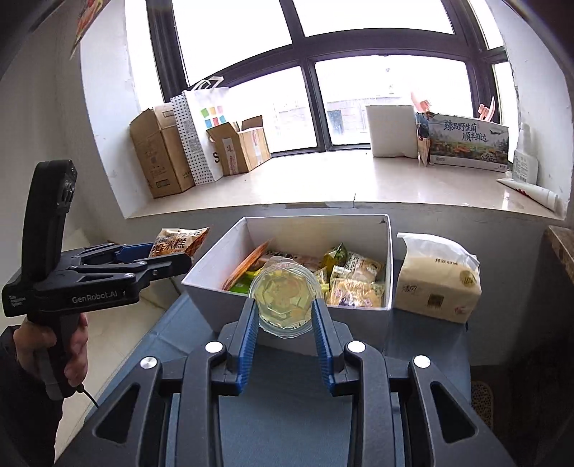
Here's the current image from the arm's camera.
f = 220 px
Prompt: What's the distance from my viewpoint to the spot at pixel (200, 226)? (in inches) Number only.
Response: 23.4

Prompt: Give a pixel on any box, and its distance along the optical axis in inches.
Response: (287, 230), 17.0 in

